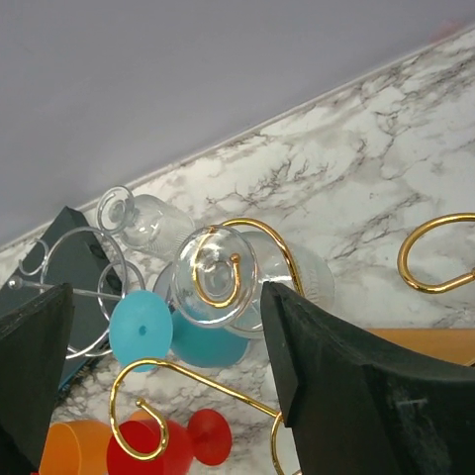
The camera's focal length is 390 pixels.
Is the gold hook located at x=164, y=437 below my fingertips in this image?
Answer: yes
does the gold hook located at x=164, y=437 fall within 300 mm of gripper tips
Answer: yes
